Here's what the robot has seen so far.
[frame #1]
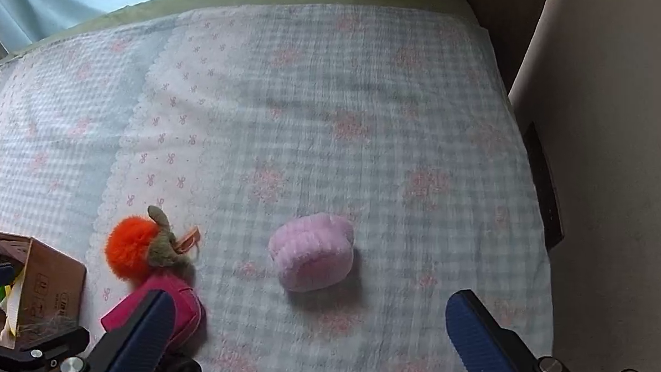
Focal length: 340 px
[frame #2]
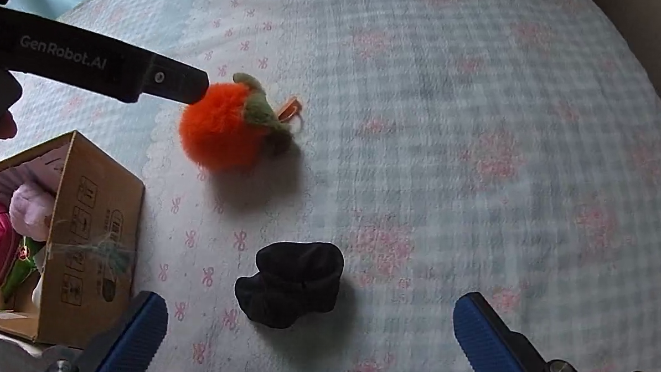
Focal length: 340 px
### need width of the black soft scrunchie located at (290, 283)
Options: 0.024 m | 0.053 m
0.053 m

